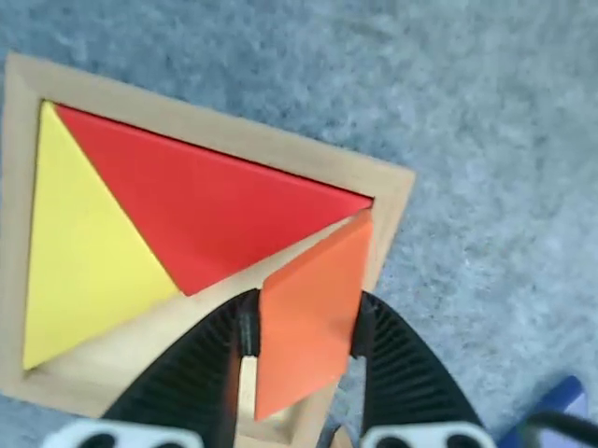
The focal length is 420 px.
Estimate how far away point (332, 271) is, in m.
0.109
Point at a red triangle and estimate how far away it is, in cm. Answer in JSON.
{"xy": [212, 212], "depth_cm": 13.0}
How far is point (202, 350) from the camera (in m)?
0.096
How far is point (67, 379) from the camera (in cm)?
15.4
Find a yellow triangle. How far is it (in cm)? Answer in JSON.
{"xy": [96, 275], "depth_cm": 13.8}
